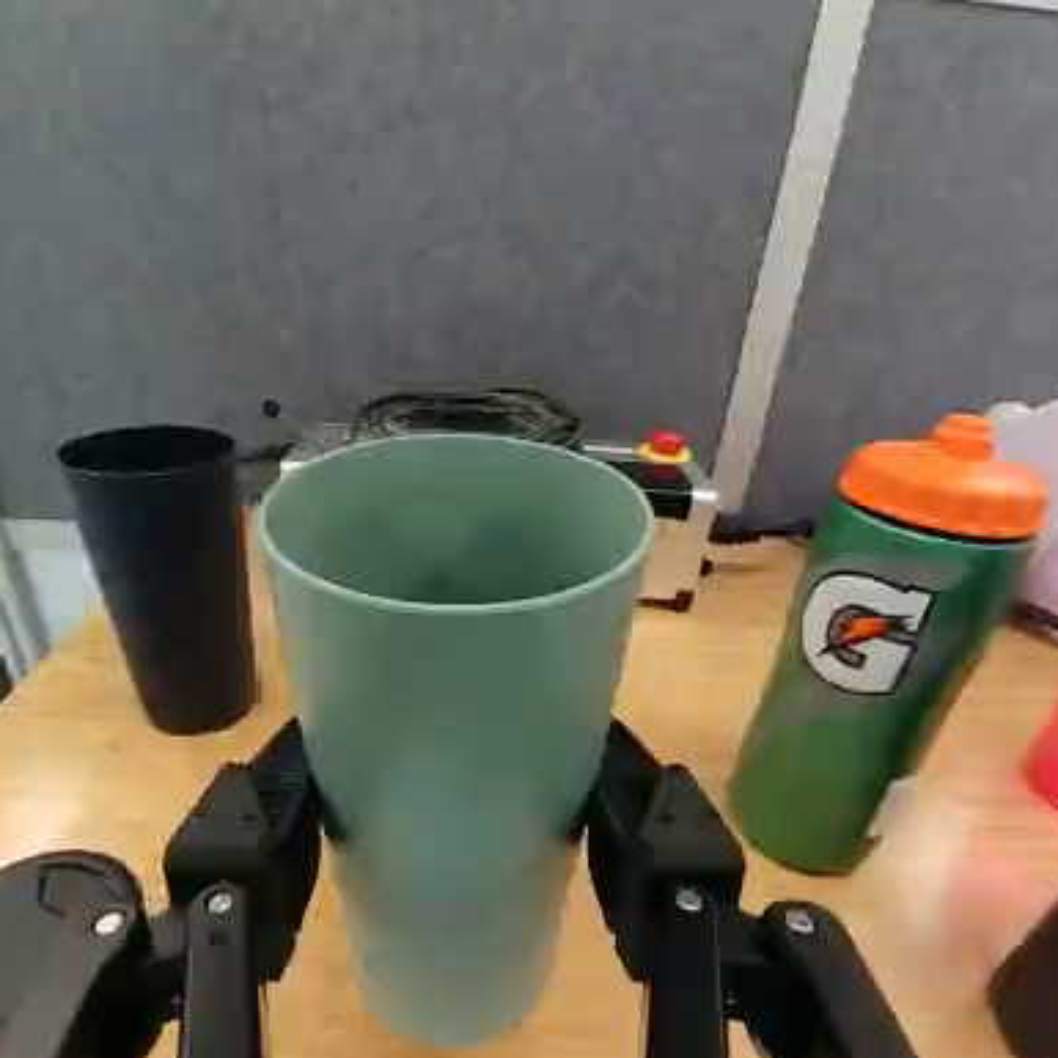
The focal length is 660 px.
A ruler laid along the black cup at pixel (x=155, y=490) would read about 177 millimeters.
